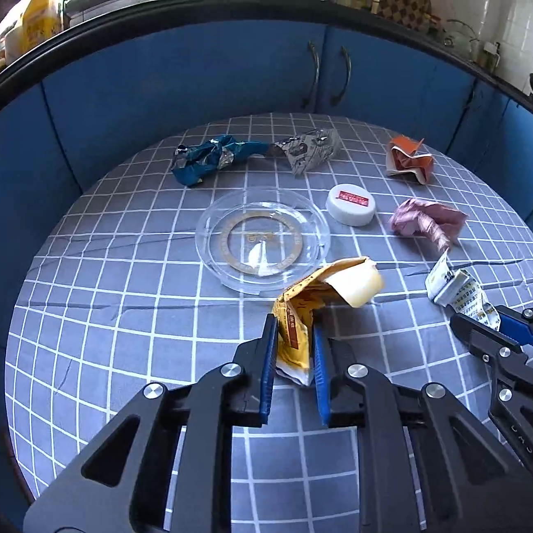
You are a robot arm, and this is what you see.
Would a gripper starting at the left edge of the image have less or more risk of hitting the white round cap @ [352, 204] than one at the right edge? less
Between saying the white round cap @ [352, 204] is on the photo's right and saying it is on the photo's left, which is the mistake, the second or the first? the second
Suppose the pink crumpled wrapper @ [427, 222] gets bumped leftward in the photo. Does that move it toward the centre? yes
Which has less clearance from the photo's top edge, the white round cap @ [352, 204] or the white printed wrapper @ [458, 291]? the white round cap
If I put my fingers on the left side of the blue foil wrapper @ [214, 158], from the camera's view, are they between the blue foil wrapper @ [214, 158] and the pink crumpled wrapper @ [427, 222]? no
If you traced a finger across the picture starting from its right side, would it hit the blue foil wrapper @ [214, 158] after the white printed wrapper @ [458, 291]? yes
